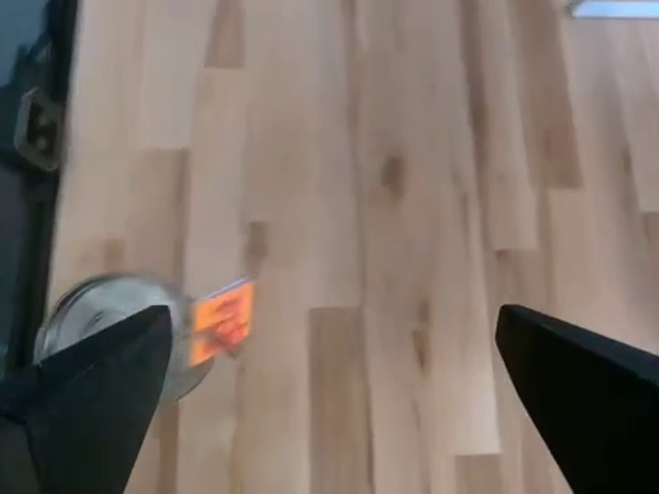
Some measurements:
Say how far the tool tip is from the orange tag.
5.7 inches

